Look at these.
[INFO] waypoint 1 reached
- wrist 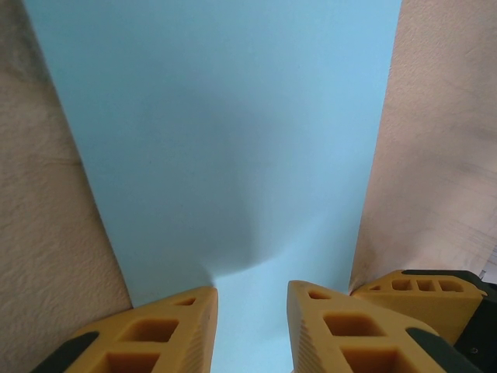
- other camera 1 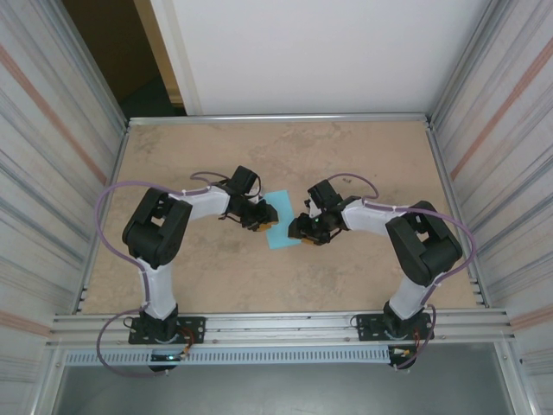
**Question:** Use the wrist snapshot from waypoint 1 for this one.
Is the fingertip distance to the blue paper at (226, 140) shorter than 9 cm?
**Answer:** Yes.

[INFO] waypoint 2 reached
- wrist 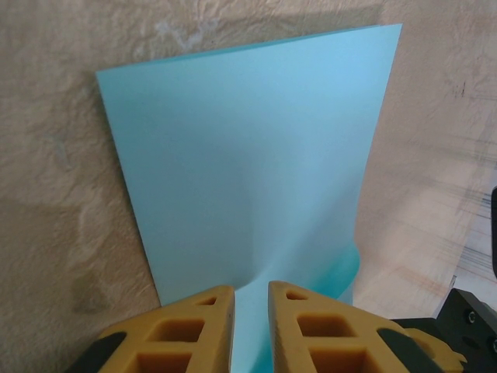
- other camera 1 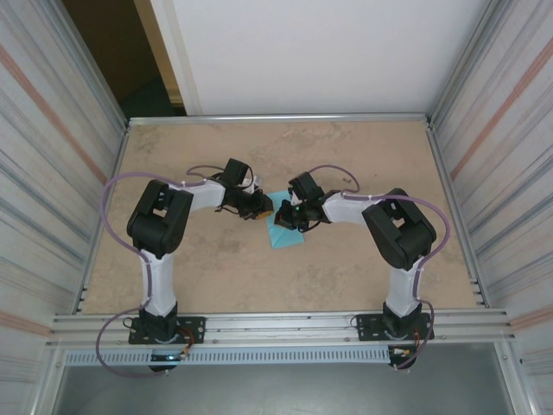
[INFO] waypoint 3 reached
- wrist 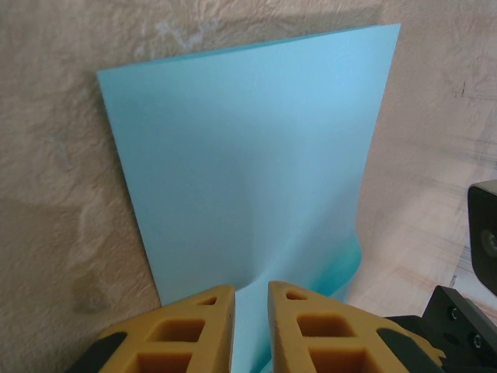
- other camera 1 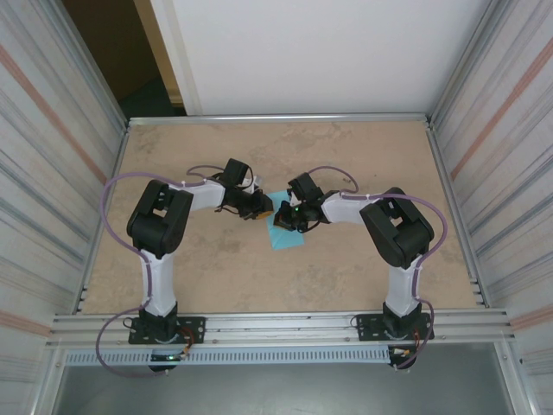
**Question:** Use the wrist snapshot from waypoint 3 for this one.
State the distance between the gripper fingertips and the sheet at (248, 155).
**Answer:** 4.4 cm.

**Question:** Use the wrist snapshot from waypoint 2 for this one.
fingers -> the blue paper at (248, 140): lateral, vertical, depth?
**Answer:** Right: 0.0 cm, up: 4.8 cm, forward: 0.5 cm.

